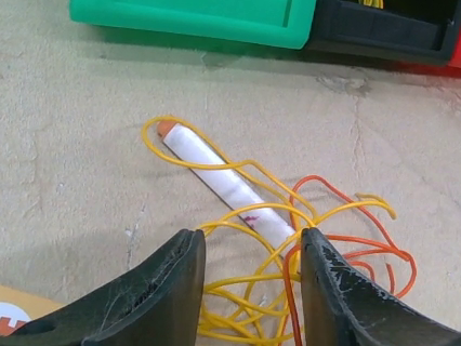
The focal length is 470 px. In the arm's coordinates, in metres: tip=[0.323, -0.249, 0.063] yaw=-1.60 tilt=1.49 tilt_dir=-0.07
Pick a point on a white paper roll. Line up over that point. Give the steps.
White paper roll: at (226, 183)
Going straight down, the gripper lands at: (198, 293)
Error right in the picture ≈ 0.006 m
Error up in the picture ≈ 0.049 m
Picture right, in the arm's axes = (cos(yaw), sin(yaw)) = (cos(-1.60), sin(-1.60)) = (-0.029, -1.000)
Picture up, in the arm's axes = (-sin(yaw), cos(yaw)) = (1.000, -0.029)
Move = error right × picture right + error up × picture up = 0.006 × (-0.029, -1.000) + 0.049 × (1.000, -0.029) = (0.049, -0.007) m
New position = tip + move = (0.323, -0.249) + (0.049, -0.007) = (0.372, -0.256) m
Length of the move = √(0.049² + (-0.007)²) = 0.049 m
Lined up before the move (within 0.02 m)? 0.049 ≥ 0.02, so no
